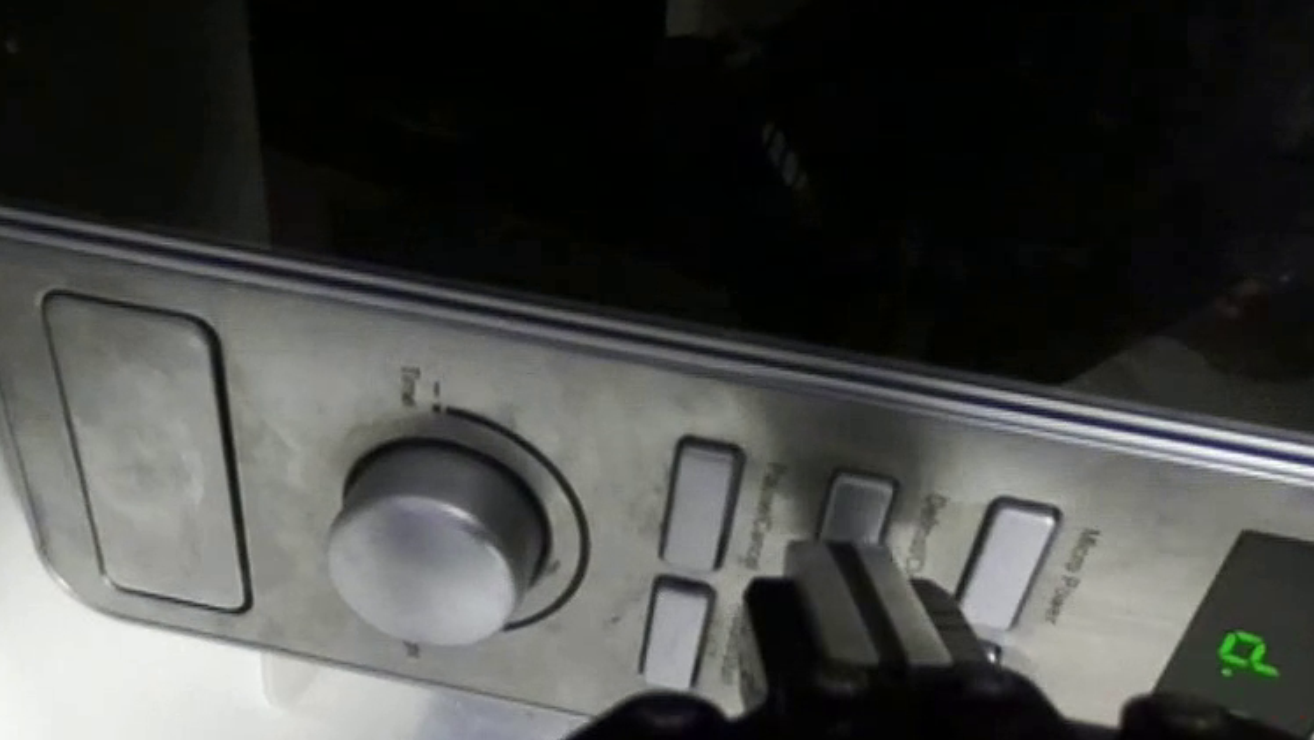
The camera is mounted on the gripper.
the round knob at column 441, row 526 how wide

Approx. 1.1 inches

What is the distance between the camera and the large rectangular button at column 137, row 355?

Approx. 7.5 inches

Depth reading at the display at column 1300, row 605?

Approx. 6.9 inches

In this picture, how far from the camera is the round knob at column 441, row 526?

Approx. 7.3 inches

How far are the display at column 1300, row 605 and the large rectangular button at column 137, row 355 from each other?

Approx. 6.6 inches

